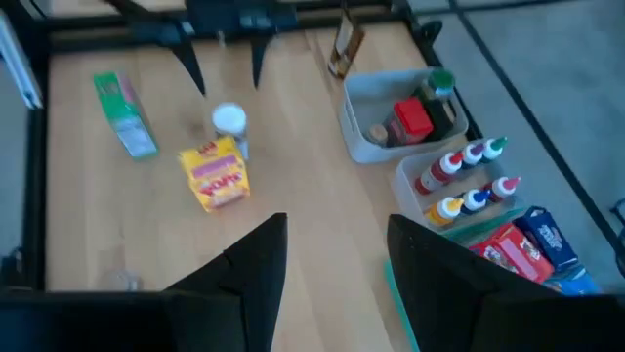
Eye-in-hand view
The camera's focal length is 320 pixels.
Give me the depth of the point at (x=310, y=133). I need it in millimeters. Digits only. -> 570
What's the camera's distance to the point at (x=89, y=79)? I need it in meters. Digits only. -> 0.551
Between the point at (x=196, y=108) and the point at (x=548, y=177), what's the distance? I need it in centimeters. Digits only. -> 182.7
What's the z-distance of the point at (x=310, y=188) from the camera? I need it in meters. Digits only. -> 0.525
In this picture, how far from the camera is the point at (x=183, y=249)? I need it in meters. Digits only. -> 0.456
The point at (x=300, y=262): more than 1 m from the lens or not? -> no
